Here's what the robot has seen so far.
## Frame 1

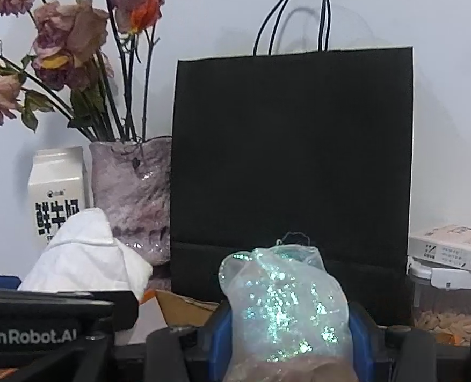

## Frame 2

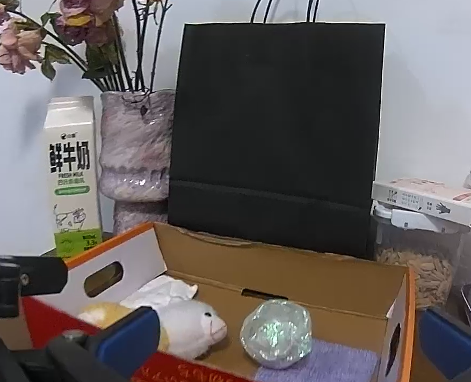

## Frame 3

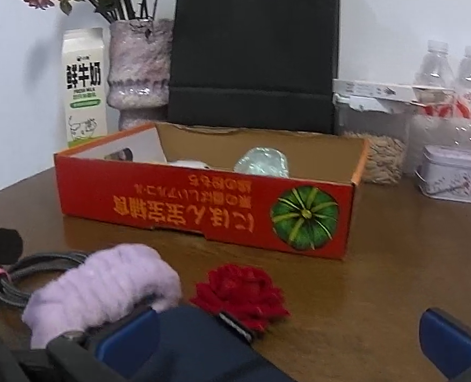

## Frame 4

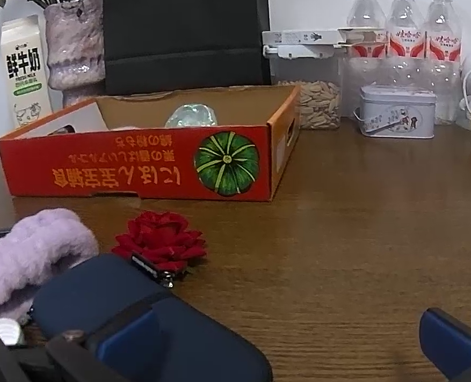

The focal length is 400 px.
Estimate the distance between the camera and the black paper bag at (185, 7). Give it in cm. Roughly 53.3 cm.
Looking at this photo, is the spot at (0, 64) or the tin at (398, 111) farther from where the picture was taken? The spot at (0, 64).
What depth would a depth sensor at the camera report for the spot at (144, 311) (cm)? Roughly 11.9 cm.
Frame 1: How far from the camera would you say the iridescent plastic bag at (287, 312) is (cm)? Roughly 11.9 cm.
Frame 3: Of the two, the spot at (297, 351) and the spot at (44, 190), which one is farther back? The spot at (44, 190).
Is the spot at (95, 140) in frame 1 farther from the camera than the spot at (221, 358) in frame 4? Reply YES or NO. YES.
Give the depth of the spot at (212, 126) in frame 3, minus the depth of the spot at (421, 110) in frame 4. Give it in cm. 10.4 cm.
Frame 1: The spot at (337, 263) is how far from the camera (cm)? Roughly 36.0 cm.
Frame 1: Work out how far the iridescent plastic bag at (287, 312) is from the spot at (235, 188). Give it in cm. Roughly 28.6 cm.
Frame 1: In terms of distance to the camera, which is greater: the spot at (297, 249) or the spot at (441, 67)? The spot at (441, 67).
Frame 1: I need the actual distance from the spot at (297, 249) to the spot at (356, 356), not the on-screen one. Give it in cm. Roughly 4.8 cm.
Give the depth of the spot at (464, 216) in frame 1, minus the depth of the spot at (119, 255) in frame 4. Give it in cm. 17.7 cm.
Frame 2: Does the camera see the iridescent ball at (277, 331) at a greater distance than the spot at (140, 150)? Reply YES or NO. NO.
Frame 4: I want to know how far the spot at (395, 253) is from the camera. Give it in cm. Roughly 26.0 cm.
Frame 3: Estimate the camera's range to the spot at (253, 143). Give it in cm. Roughly 56.6 cm.
